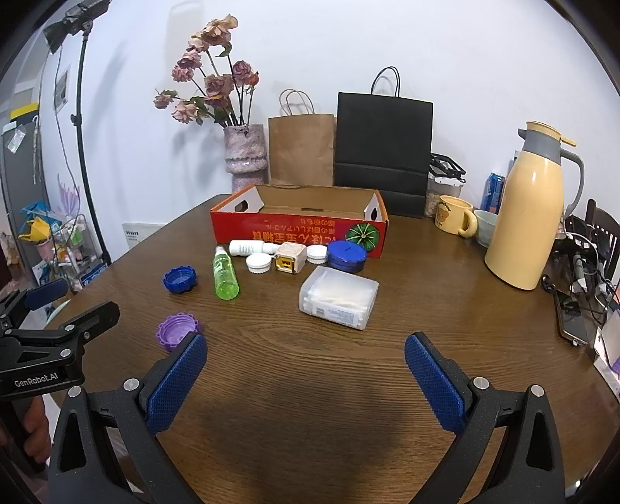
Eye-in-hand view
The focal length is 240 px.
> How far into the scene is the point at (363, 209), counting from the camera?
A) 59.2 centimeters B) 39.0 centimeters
A
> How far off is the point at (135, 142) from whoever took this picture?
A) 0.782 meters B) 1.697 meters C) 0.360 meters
A
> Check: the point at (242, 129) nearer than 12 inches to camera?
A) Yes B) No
B
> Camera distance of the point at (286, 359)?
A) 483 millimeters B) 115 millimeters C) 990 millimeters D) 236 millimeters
D
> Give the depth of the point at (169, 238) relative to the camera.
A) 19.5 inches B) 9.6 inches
A
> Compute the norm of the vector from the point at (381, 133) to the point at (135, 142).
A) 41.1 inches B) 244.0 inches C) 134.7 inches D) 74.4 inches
A
